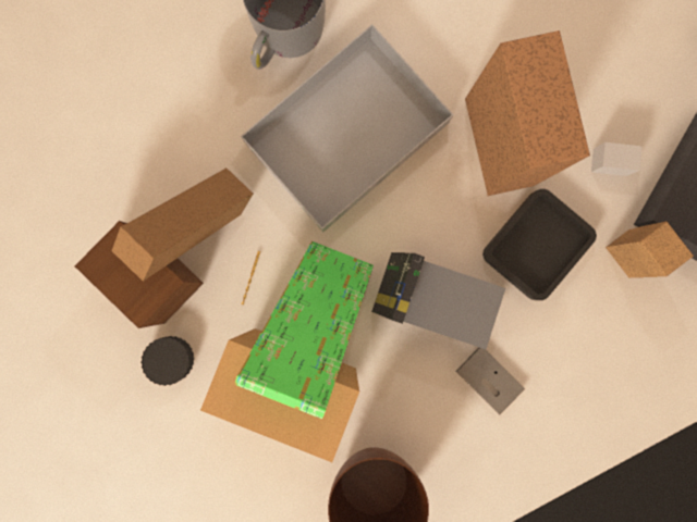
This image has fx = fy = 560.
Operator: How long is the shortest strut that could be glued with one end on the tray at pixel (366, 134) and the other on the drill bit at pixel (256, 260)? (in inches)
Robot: 2.7
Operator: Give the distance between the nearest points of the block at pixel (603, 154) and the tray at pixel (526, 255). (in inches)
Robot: 2.1
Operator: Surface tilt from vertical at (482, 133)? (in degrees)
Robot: 0
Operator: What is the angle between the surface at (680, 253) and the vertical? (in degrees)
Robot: 90
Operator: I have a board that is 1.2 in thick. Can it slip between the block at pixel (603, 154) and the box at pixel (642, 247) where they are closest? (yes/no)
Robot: Yes.
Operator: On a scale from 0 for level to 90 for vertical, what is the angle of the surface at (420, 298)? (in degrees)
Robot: 0
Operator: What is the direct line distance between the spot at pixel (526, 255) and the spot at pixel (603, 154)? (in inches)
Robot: 5.4
